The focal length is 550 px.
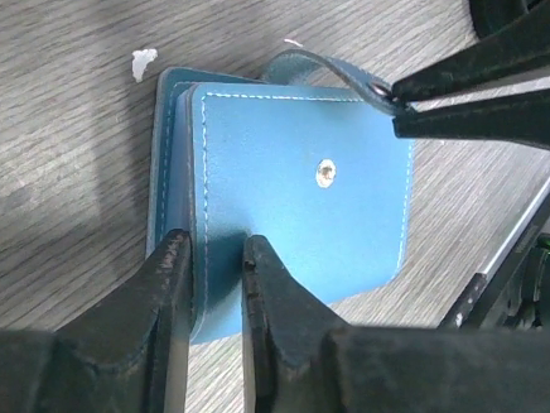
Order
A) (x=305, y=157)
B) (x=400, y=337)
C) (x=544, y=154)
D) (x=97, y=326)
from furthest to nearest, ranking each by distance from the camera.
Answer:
(x=544, y=154)
(x=305, y=157)
(x=97, y=326)
(x=400, y=337)

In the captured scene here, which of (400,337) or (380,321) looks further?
(380,321)

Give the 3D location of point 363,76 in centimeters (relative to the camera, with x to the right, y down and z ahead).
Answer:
(2.5, -3.8, 16.0)

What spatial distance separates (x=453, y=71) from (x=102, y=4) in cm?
8.8

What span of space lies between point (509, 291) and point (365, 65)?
0.20 meters

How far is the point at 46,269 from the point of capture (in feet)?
0.43

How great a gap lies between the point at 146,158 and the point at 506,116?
0.09 m

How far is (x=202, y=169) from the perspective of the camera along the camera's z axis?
0.435ft

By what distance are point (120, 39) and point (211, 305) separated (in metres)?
0.07

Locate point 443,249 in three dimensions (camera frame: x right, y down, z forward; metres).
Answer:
(0.088, 0.022, 0.299)

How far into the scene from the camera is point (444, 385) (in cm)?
3.4

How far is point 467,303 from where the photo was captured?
0.33m

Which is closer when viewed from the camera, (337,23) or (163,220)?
(163,220)

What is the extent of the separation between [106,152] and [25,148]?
2.2cm

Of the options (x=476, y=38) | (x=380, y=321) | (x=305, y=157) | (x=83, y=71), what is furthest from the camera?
(x=476, y=38)

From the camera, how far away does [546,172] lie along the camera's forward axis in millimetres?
417

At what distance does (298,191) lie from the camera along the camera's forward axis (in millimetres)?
161

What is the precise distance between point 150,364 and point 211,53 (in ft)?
0.38

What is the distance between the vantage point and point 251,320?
8.9 cm

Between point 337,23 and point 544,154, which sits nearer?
point 337,23

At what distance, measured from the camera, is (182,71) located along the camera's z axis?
148mm

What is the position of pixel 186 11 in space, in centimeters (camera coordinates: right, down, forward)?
(-2.6, -5.6, 15.3)

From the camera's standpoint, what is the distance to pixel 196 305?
0.454 feet
